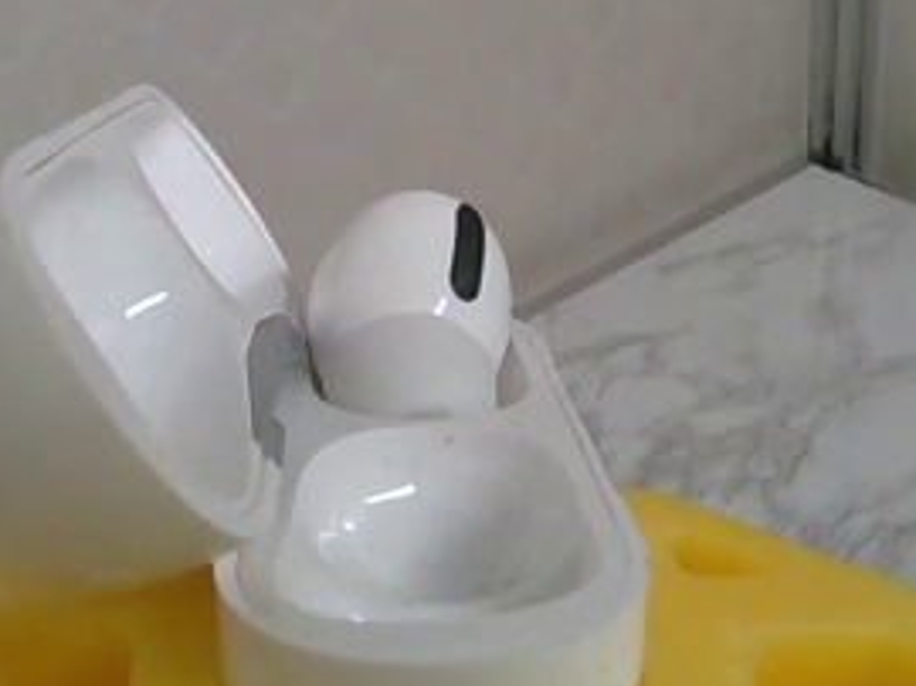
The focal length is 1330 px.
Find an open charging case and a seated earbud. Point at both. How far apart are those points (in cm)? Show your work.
Open charging case: pixel (429, 667), depth ≈ 5.6 cm
Seated earbud: pixel (412, 310), depth ≈ 9.0 cm
Difference in the image plane ≈ 1.1 cm
Depth difference = 9.0 - 5.6 = 3.4 cm
Total distance = √(difference in the image plane² + depth difference²) = √(1.1² + 3.4²) = 3.6 cm
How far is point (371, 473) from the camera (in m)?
0.075
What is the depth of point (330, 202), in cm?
71.0
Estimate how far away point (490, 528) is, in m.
0.073
